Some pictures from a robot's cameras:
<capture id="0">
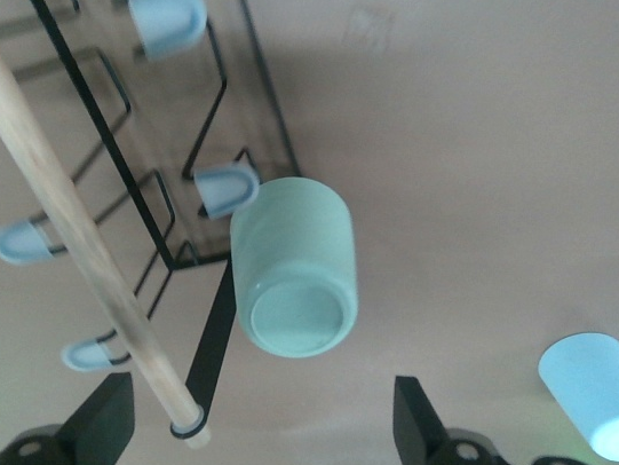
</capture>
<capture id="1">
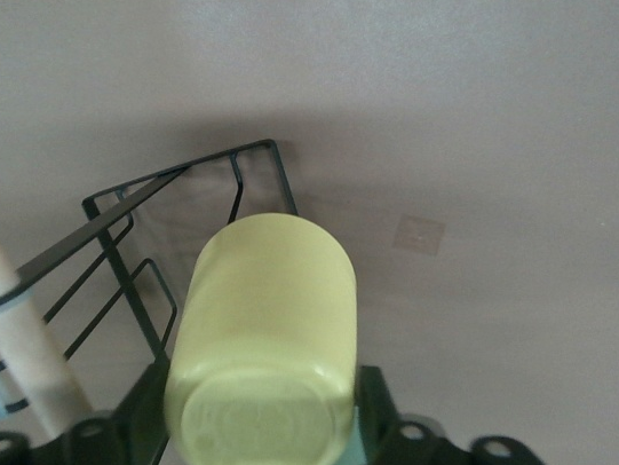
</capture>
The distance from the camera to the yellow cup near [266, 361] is 12.4 cm.
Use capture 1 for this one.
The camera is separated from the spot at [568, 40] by 25.1 cm.
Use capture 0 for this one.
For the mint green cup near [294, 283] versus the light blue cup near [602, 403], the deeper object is the light blue cup.
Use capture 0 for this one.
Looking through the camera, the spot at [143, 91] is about 30.9 cm away.
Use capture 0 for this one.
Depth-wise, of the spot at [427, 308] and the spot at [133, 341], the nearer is the spot at [133, 341].
